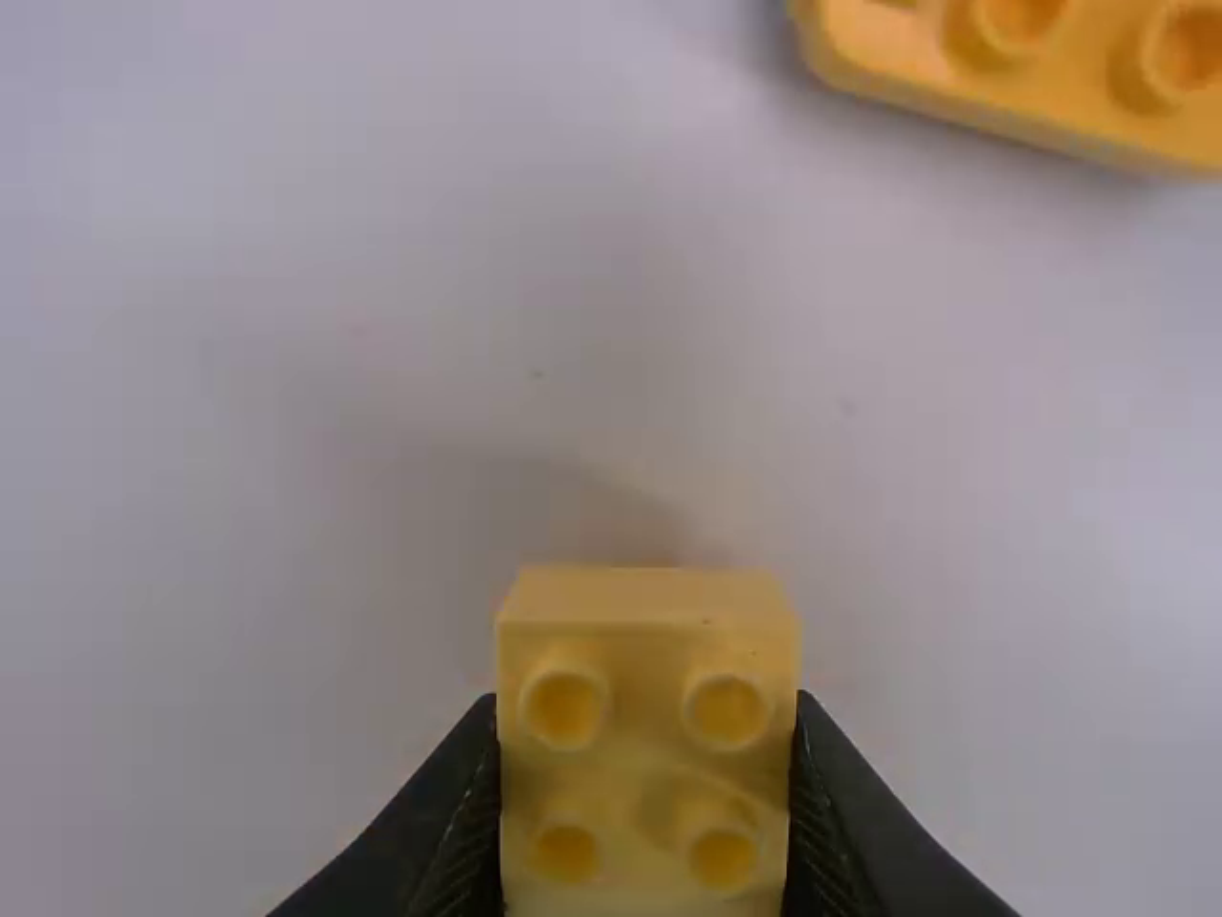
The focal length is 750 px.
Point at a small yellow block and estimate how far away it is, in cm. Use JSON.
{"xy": [646, 682], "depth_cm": 7.8}
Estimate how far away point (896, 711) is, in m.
0.12
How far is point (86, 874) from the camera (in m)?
0.13
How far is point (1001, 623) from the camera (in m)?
0.11
